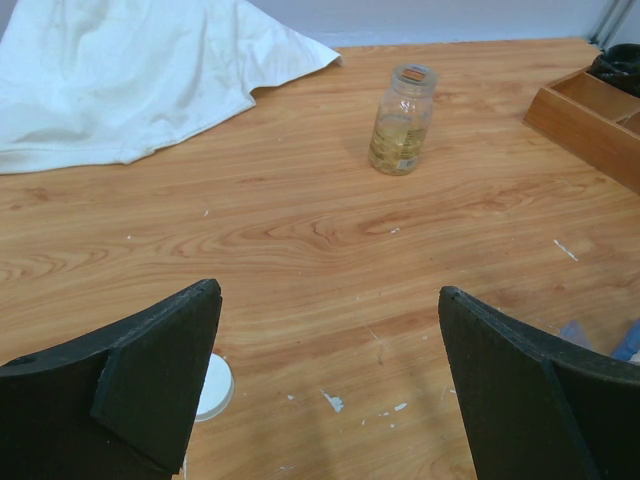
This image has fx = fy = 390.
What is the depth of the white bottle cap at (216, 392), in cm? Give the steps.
Real size: about 3.4 cm
Endpoints: (210, 418), (225, 360)
Size in pixels = sqrt((225 - 210)^2 + (418 - 360)^2) = 60 px
Depth = focal length * real size / size in pixels = 390 * 3.4 / 60 = 22.1 cm
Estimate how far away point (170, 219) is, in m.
0.332
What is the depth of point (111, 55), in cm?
40.1
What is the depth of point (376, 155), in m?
0.389
